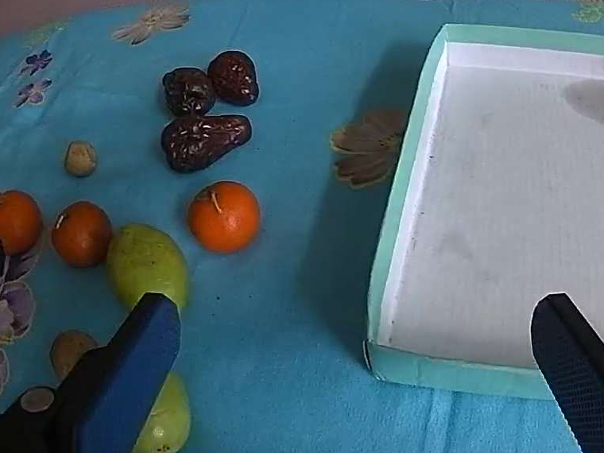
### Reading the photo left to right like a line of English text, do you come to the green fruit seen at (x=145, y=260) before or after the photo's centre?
Before

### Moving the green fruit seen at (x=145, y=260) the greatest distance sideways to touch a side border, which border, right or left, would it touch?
Right

